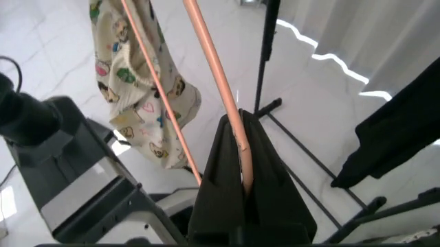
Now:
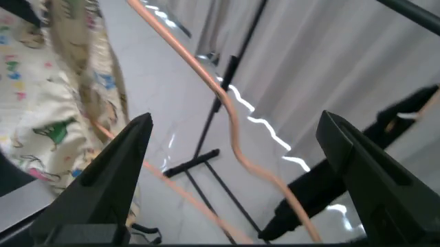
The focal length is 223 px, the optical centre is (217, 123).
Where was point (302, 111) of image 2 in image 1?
[380, 33]
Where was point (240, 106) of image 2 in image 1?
[300, 44]
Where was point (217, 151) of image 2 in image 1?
[279, 100]
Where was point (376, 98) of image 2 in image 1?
out of view
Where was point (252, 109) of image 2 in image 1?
[316, 45]
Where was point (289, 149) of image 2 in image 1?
[366, 82]
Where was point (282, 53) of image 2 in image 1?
out of view
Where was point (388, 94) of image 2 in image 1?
out of view
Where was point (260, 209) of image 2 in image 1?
[335, 154]
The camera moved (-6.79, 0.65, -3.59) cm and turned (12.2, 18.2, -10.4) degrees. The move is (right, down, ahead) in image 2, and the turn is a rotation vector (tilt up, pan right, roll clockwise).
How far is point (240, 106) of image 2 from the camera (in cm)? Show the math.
Same point in image 1: (300, 44)
Lens distortion: small
Corrected for the turn = (300, 44) rotated by (-12.2, -18.2, 10.4) degrees = (231, 106)
Disparity in x = 231 - 240 = -9 px, too small to triangulate
Depth by eye ~ 185.2 cm
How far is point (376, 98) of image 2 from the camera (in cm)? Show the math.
Same point in image 1: out of view, so can't triangulate
Depth by eye ~ 113.8 cm
